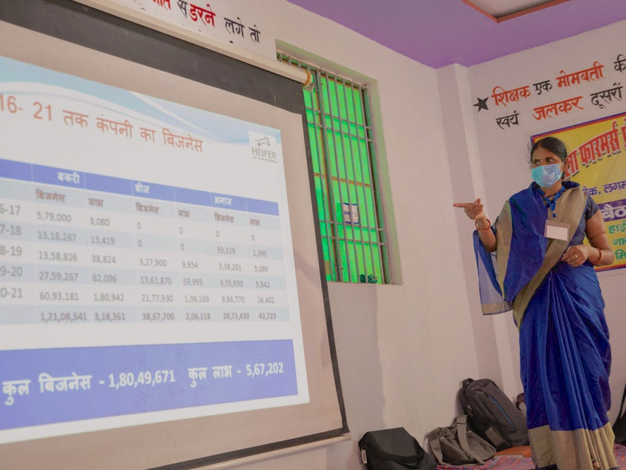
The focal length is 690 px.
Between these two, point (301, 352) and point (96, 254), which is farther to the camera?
point (301, 352)

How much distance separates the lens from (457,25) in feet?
13.4

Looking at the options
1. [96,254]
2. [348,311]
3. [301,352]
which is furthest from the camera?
[348,311]

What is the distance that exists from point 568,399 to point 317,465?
1037 millimetres

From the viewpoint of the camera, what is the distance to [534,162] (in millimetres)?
2818

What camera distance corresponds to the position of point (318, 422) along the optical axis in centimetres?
254

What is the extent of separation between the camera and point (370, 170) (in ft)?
13.0

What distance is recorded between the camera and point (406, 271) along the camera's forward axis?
3.92m

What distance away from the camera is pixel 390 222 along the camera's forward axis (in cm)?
392

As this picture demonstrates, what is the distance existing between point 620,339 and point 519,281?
177cm

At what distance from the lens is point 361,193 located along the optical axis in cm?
382

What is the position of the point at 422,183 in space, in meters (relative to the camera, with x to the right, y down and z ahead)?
(0.67, -0.32, 4.26)

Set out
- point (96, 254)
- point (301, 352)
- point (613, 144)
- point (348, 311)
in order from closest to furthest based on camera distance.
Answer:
point (96, 254) < point (301, 352) < point (348, 311) < point (613, 144)

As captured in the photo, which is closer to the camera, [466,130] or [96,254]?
[96,254]

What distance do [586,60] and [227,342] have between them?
3282mm

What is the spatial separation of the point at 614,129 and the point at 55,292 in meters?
3.63

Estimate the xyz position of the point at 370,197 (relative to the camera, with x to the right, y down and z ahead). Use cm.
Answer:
(32, -21, 389)

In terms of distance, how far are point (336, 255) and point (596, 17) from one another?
2263mm

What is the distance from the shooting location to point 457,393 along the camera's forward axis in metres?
4.05

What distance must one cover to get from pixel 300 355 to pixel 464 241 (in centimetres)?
224

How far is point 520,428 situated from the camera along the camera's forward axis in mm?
3865

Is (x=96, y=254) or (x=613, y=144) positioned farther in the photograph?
(x=613, y=144)

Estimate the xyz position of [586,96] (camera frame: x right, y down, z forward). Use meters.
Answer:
(1.73, -0.87, 4.37)
